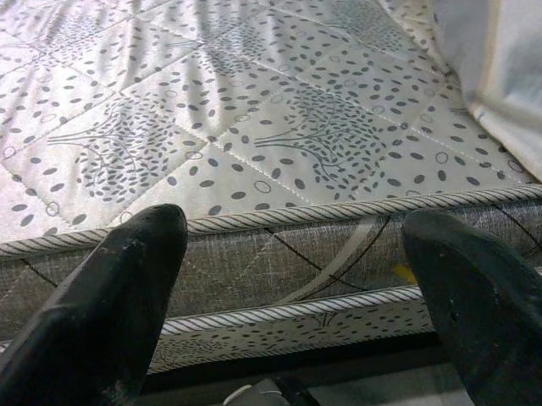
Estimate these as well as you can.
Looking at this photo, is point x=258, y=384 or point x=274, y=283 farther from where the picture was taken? point x=258, y=384
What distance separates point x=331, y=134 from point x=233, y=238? 10.6 cm
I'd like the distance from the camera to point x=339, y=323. 28.6 cm
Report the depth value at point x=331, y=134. 24.7 cm
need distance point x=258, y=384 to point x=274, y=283 10.2 cm
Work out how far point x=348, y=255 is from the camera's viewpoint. 21.4 cm
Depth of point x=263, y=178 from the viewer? 22.3 cm
